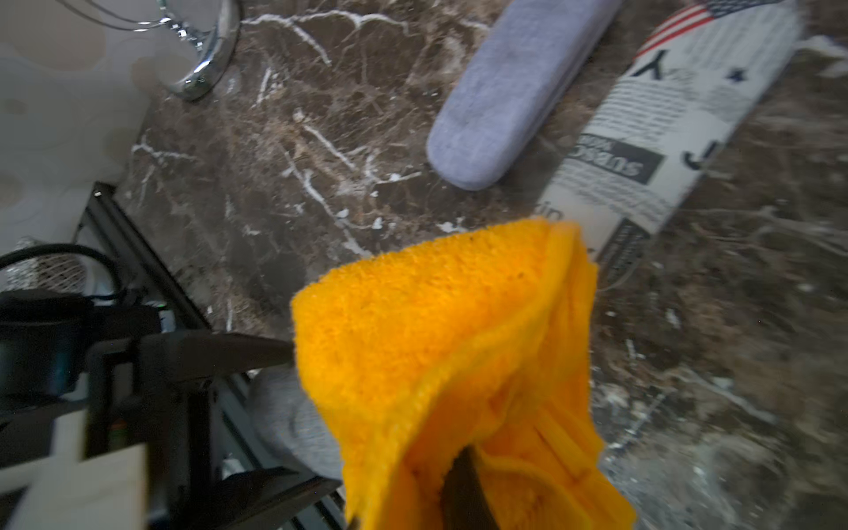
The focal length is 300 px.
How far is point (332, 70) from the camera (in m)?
0.292
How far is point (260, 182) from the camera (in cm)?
31.8
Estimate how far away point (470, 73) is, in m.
0.198
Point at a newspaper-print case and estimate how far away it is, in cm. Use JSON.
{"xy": [679, 115], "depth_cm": 14.5}
